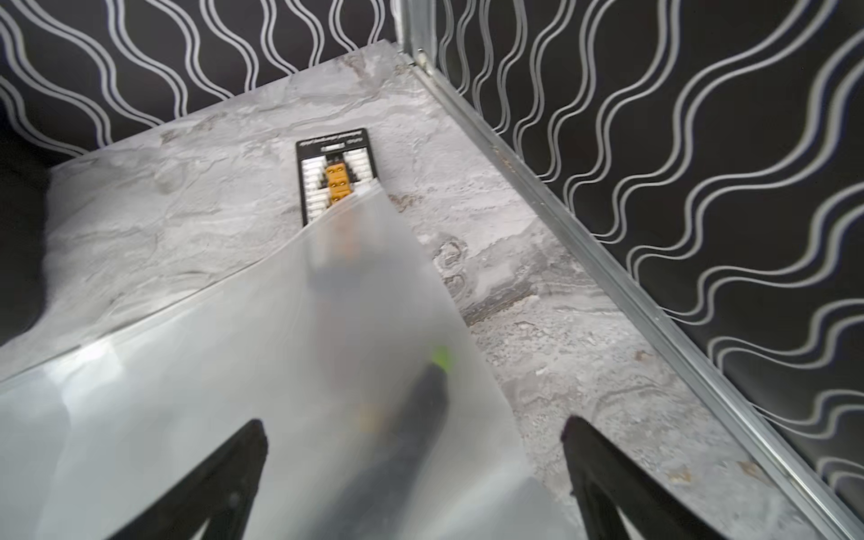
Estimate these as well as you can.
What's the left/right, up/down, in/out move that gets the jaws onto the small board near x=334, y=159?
left 0.079 metres, up 0.045 metres and forward 0.221 metres
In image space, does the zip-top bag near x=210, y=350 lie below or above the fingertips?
above
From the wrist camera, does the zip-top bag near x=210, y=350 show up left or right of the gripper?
left
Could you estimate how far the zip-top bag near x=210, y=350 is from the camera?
roughly 0.220 metres
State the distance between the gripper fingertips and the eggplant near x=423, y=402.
roughly 0.110 metres
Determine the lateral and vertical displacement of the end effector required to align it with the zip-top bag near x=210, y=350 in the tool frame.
left 0.153 metres and down 0.063 metres
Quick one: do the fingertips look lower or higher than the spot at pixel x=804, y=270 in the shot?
lower
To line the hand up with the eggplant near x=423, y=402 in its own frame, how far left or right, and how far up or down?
right 0.002 metres and down 0.077 metres
